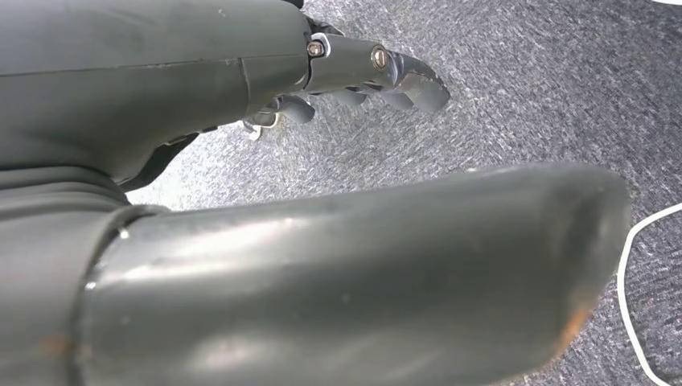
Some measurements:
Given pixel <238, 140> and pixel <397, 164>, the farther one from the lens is pixel <238, 140>.
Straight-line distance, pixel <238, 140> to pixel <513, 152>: 34.4 centimeters.
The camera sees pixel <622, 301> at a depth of 26.1 centimeters.
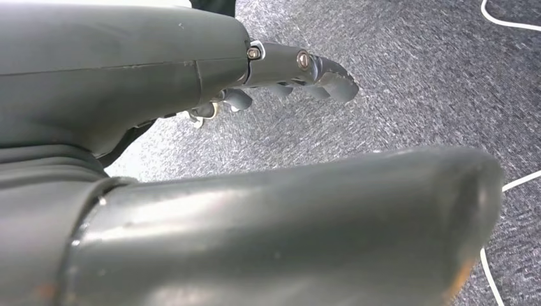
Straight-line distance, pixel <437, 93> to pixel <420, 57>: 4.9 centimeters.
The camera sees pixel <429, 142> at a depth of 31.7 centimeters.
